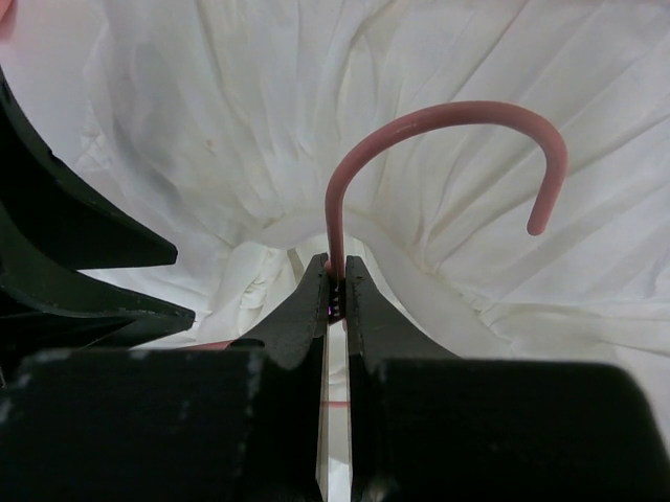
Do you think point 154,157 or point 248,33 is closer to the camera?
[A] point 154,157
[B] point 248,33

[B] point 248,33

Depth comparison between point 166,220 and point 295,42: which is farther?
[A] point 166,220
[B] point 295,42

[A] point 166,220

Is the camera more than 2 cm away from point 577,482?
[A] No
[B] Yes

[B] Yes

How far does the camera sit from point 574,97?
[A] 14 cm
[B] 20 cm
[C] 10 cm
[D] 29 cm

[B] 20 cm

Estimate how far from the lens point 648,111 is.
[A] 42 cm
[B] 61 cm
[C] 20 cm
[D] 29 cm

[C] 20 cm

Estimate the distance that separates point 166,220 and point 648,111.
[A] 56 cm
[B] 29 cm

[B] 29 cm

